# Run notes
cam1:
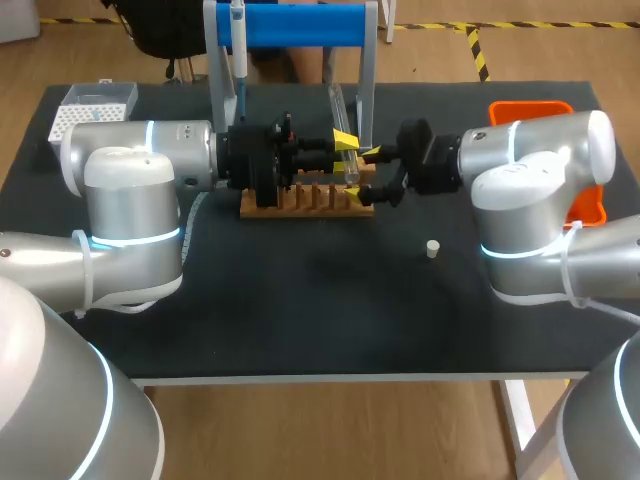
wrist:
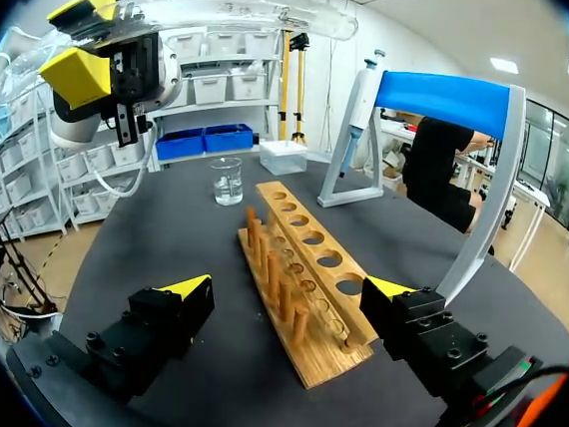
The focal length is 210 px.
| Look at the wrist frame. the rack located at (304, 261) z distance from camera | 17 centimetres |
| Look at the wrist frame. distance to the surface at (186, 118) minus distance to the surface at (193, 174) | 132 centimetres |
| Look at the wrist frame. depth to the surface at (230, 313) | 21 centimetres |
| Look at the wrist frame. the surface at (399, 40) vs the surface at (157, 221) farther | the surface at (399, 40) |
